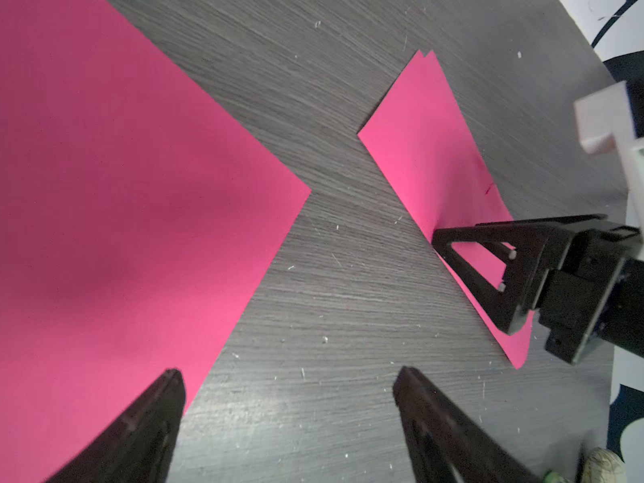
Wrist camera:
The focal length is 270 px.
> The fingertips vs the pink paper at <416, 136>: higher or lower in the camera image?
lower
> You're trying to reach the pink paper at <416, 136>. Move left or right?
right
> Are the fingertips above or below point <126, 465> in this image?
above
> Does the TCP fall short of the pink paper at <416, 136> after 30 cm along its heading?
nope
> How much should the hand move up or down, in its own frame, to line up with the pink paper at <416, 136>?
up: 5.4 cm
